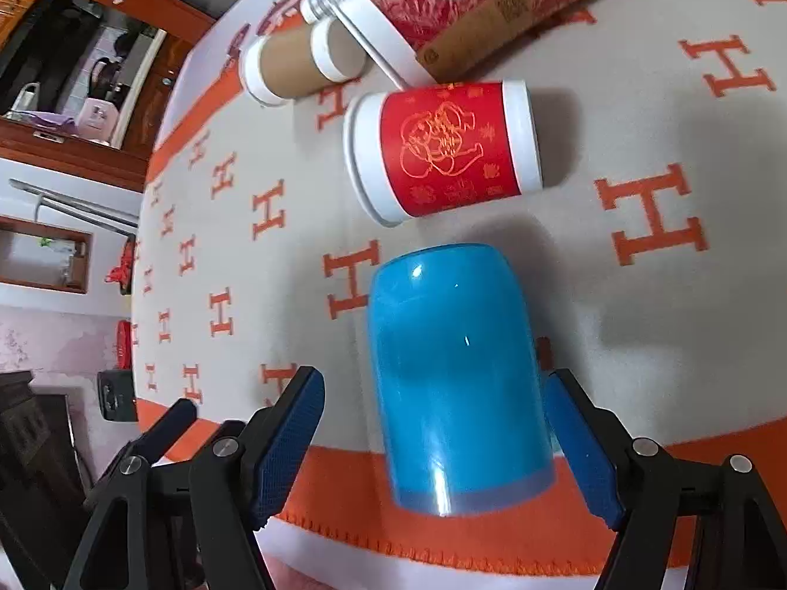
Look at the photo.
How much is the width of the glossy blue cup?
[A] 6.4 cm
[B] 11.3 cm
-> [A]
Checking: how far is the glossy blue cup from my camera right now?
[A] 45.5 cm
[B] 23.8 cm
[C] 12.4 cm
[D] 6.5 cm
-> [C]
